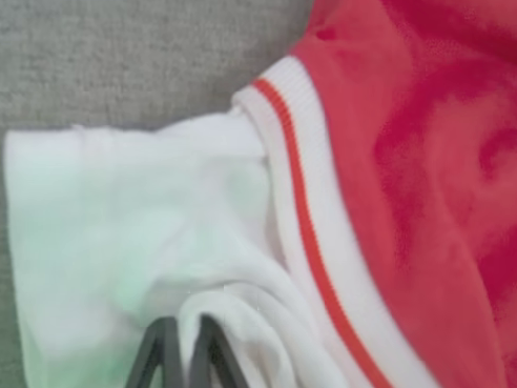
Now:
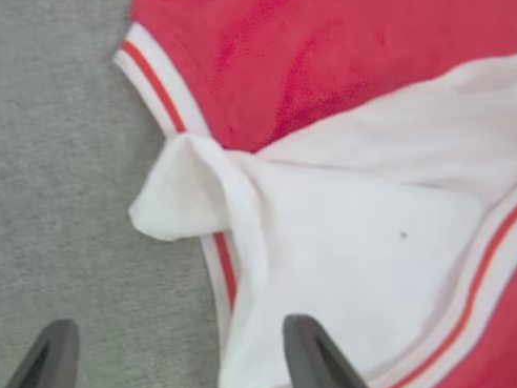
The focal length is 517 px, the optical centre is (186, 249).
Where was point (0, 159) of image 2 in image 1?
out of view
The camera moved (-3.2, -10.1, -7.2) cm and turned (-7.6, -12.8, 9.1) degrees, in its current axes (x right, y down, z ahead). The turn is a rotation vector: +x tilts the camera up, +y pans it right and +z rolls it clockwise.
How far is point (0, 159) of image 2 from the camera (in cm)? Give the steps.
Match in image 1: out of view, so can't triangulate
Depth by eye ~ 17.8 cm
